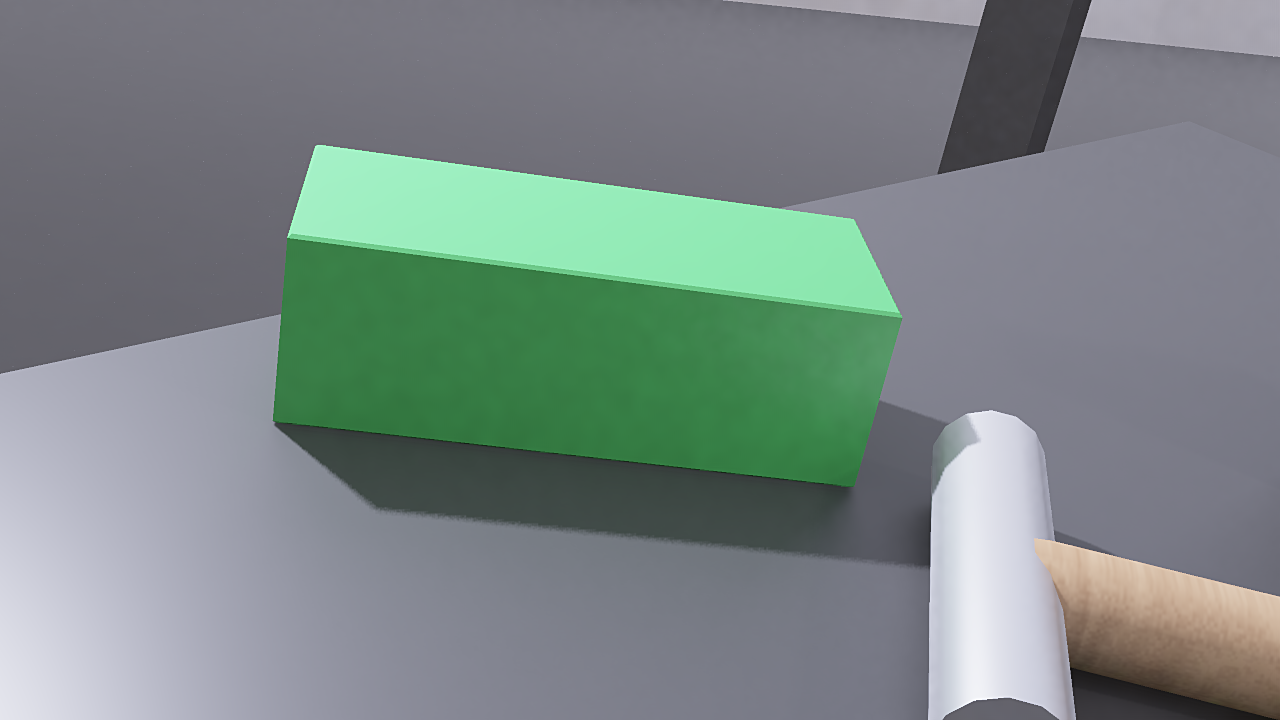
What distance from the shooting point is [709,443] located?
37.1cm

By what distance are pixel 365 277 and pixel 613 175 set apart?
7.362 ft

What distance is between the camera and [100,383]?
14.26 inches

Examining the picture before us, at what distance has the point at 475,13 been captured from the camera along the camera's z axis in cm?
325.1

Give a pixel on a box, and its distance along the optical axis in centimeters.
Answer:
(580, 320), 35.3 centimeters

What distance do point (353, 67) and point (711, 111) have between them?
670 mm

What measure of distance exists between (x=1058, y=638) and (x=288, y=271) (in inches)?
7.03

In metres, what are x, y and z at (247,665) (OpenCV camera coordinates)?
(-0.072, 0.056, 0.286)

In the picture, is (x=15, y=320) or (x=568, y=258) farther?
(x=15, y=320)

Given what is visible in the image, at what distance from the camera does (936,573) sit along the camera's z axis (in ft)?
1.068

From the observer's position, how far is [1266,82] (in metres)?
3.959

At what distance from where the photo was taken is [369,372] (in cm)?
35.5

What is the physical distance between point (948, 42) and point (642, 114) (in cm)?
118.2

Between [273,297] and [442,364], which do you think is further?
[273,297]

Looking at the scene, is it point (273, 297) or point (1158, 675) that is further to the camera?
point (273, 297)

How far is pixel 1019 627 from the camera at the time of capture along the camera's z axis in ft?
0.966

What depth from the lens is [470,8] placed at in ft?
10.750

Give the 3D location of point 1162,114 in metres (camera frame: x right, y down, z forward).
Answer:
(1.176, -0.552, 3.511)
